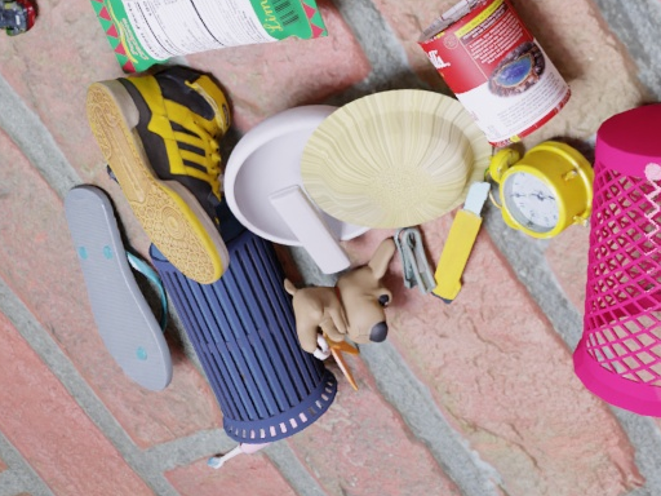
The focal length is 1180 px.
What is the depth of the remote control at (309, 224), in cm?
118.9
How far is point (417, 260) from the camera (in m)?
1.22
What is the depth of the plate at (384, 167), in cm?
112.6
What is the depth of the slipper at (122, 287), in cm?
144.2
